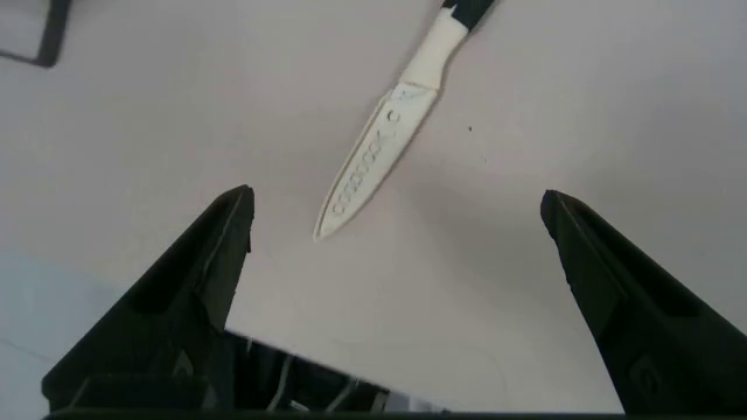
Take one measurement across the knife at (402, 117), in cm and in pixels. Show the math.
Real size ≈ 3.1 cm
Opposite edges: (378, 102), (418, 128)
Size in pixels = √((418 − 378)² + (128 − 102)²) = 48 px
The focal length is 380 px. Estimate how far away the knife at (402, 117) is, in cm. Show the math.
Distance = focal length × real size / size in pixels = 380 × 3.1 / 48 = 24.5 cm
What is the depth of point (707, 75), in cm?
21.9
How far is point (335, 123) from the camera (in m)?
0.26
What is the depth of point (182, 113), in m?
0.28
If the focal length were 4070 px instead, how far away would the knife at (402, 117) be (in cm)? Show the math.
Distance = focal length × real size / size in pixels = 4070 × 3.1 / 48 = 262.9 cm
